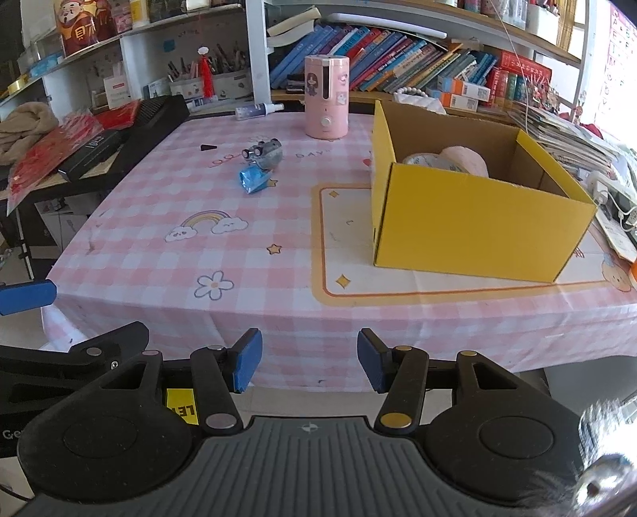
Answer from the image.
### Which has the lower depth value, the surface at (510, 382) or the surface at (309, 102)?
the surface at (510, 382)

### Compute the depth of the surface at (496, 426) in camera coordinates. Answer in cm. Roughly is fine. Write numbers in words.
five centimetres

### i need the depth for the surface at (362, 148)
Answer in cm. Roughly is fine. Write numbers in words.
fifty-one centimetres

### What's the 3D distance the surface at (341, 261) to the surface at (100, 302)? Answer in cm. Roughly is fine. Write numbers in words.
twenty-eight centimetres

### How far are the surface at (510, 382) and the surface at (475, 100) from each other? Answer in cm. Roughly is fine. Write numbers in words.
eighty-four centimetres

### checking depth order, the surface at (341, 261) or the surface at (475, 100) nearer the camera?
the surface at (341, 261)

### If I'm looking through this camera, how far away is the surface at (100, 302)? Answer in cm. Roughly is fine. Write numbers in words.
twenty-eight centimetres

